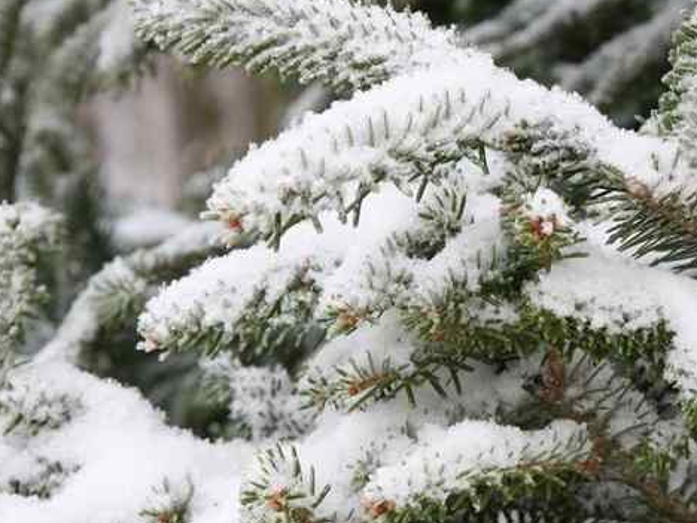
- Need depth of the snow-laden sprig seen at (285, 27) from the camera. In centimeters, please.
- Roughly 58.0 cm
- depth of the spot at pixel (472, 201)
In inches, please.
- Roughly 23.8 in
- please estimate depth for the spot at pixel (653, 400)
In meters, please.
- Roughly 0.644 m
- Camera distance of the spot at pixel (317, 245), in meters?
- Roughly 0.594 m
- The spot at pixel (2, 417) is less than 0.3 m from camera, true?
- No
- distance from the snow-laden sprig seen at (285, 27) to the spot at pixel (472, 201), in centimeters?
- Roughly 9.3 cm
